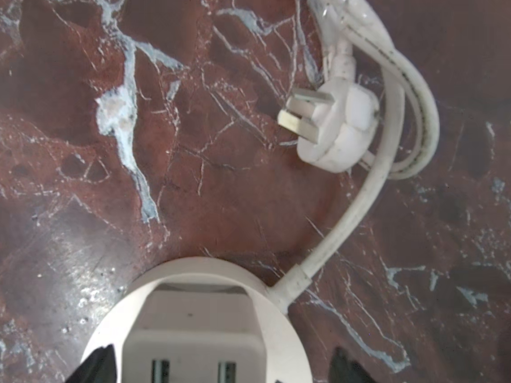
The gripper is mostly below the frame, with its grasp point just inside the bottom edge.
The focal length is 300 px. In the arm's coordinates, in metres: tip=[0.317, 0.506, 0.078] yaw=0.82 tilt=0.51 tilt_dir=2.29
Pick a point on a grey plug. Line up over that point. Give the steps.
Grey plug: at (195, 372)
Spot straight below the gripper: (219, 363)
Error right in the picture ~ -0.007 m
Error up in the picture ~ 0.004 m
Picture right, in the arm's axes = (cos(yaw), sin(yaw)) = (cos(0.82), sin(0.82)) = (0.682, 0.731)
Picture up, in the arm's axes = (-sin(yaw), cos(yaw)) = (-0.731, 0.682)
Move = error right * picture right + error up * picture up = -0.007 * (0.682, 0.731) + 0.004 * (-0.731, 0.682) = (-0.008, -0.002) m
Goal = tip + move = (0.317, 0.506) + (-0.008, -0.002) = (0.309, 0.504) m
Distance to move = sqrt((-0.008)**2 + (-0.002)**2) = 0.008 m
Already lined up (within 0.02 m)? 0.008 < 0.02, so yes
